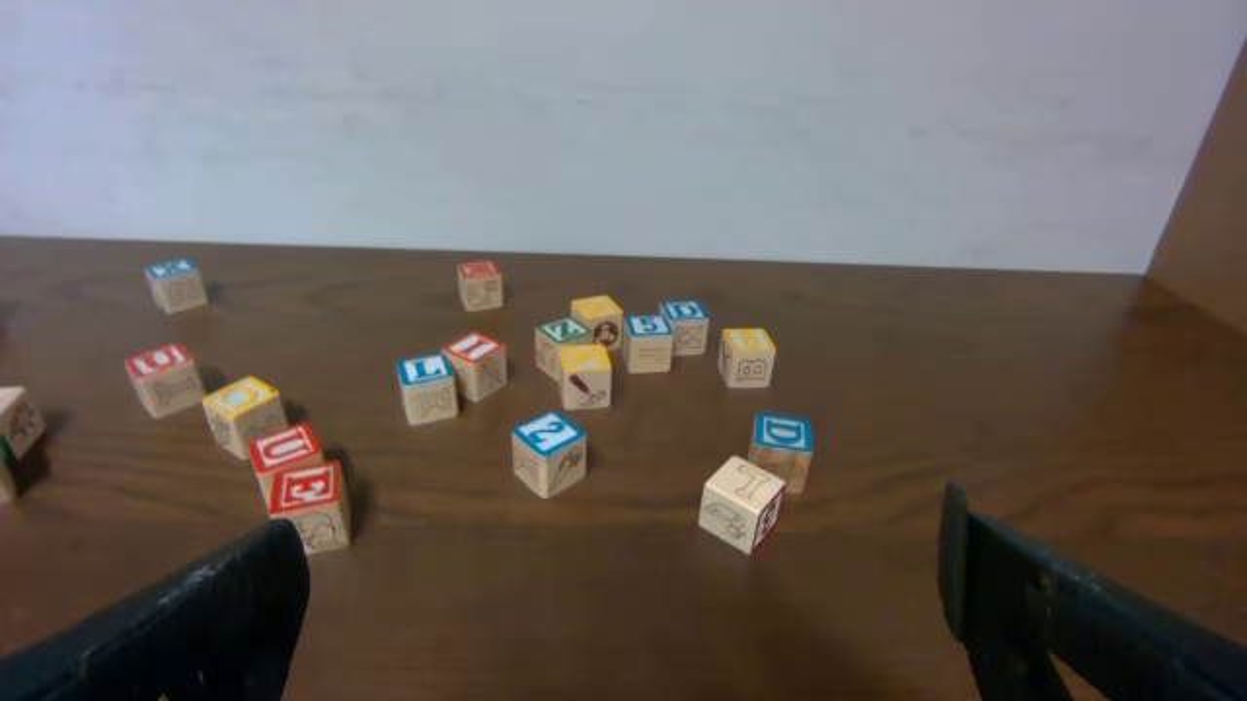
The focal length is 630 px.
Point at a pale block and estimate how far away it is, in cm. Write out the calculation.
Position in the image: (743, 495)
Edges: (720, 539), (760, 469)
Size in the image = sqrt((760 - 720)^2 + (539 - 469)^2) = 81 px
True size: about 4.0 cm
Depth = focal length * true size / size in the image = 630 * 4.0 / 81 = 31.1 cm
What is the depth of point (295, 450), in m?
0.317
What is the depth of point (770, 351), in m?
0.425
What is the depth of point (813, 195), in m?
0.599
